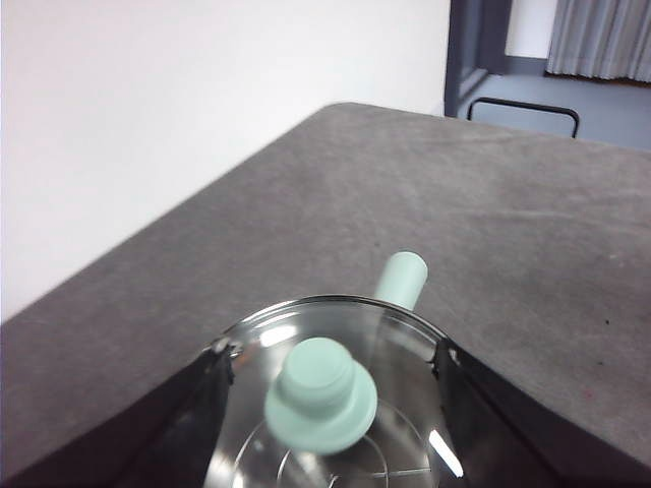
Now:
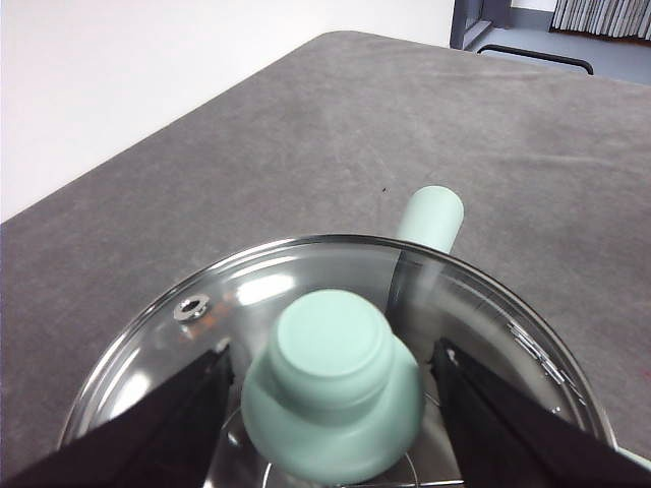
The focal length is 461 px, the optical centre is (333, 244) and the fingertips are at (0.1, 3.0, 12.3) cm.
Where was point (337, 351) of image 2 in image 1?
[320, 374]
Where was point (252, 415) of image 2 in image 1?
[272, 415]
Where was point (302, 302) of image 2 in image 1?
[301, 345]
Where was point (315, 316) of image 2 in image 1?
[308, 353]
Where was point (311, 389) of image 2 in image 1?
[304, 395]
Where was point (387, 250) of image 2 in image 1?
[364, 307]
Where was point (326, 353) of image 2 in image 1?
[313, 375]
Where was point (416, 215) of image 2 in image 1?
[388, 277]
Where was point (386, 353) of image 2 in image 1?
[348, 374]
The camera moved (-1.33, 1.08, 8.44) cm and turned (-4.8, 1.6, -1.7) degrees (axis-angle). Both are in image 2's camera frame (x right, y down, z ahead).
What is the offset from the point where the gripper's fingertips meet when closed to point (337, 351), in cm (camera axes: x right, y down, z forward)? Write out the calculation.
Same point in image 1: (320, 374)
Lens distortion: small
With the camera's turn undone = (320, 374) rotated by (4.8, -1.6, 1.7) degrees = (304, 333)
Shift in x = 304 - 337 = -33 px
Pixels from centre = 304 - 333 = -29 px
Depth = (focal length · move right - pixels from centre · move ahead) / shift = (461 · (-1.33) - (-29) · 8.44) / (-33) = (-613.13 - (-244.76)) / (-33) = -368.37 / (-33) = 11.2 cm
Right of the camera = (x - centre x) · depth / focal length = (337 - 333) · 11.2 / 461 = 0.1 cm
Down from the camera = (y - centre y) · depth / focal length = (351 - 244) · 11.2 / 461 = 2.6 cm
Offset = (right, down, depth) - fingertips = (0.1, 2.6, 11.2) - (0.1, 3.0, 12.3) = (0.0, -0.4, -1.1) cm
Between the fingers? yes
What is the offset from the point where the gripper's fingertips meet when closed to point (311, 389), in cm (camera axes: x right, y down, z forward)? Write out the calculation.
Same point in image 1: (304, 395)
Lens distortion: small
With the camera's turn undone = (304, 395) rotated by (4.8, -1.6, 1.7) degrees = (288, 352)
Shift in y = 352 - 389 = -37 px
Pixels from centre = 352 - 244 = 108 px
Depth = (focal length · move down - pixels from centre · move ahead) / shift = (461 · 1.08 - 108 · 8.44) / (-37) = (497.88 - 911.52) / (-37) = -413.64 / (-37) = 11.2 cm
Right of the camera = (x - centre x) · depth / focal length = (311 - 333) · 11.2 / 461 = -0.5 cm
Down from the camera = (y - centre y) · depth / focal length = (389 - 244) · 11.2 / 461 = 3.5 cm
Offset = (right, down, depth) - fingertips = (-0.5, 3.5, 11.2) - (0.1, 3.0, 12.3) = (-0.6, 0.5, -1.1) cm
Between the fingers? yes
